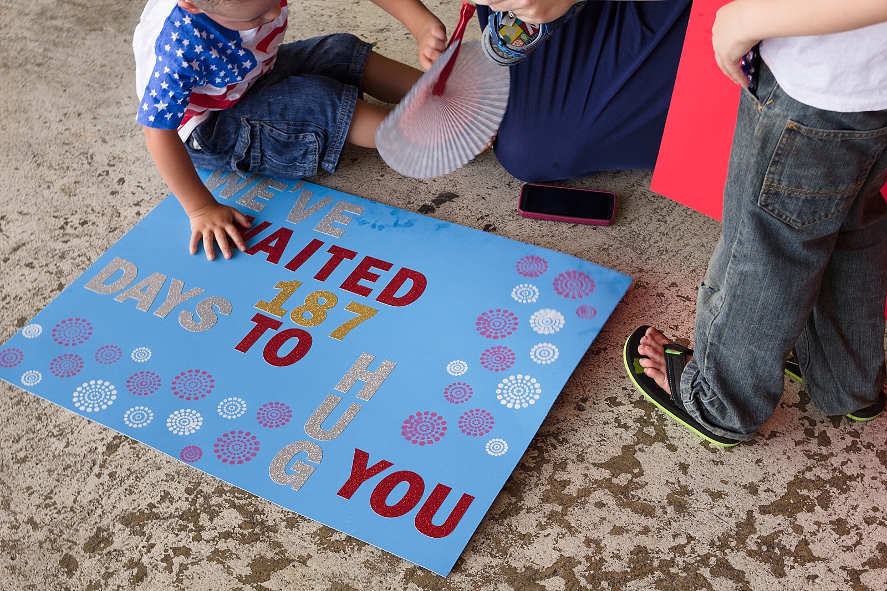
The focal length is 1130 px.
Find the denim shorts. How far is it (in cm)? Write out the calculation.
Location: (288, 112)
Edges: (198, 168), (372, 47)
Apparent size = sqrt((372 - 198)^2 + (168 - 47)^2) = 212 px
Real size: about 31.3 cm
Depth = focal length * real size / apparent size = 1130 * 31.3 / 212 = 166.8 cm
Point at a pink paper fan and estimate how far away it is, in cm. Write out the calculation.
Location: (445, 115)
Edges: (396, 168), (493, 63)
Apparent size = sqrt((493 - 396)^2 + (168 - 63)^2) = 143 px
Real size: about 19.4 cm
Depth = focal length * real size / apparent size = 1130 * 19.4 / 143 = 153.3 cm
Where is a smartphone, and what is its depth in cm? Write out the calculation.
Location: (567, 204)
Edges: (518, 199), (615, 209)
Apparent size = sqrt((615 - 518)^2 + (209 - 199)^2) = 98 px
Real size: about 13.9 cm
Depth = focal length * real size / apparent size = 1130 * 13.9 / 98 = 160.3 cm
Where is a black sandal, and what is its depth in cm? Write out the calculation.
Location: (674, 385)
Edges: (629, 336), (724, 447)
Apparent size = sqrt((724 - 629)^2 + (447 - 336)^2) = 146 px
Real size: about 18.0 cm
Depth = focal length * real size / apparent size = 1130 * 18.0 / 146 = 139.3 cm
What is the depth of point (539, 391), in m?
1.40
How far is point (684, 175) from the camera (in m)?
1.56
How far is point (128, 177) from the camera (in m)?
1.73
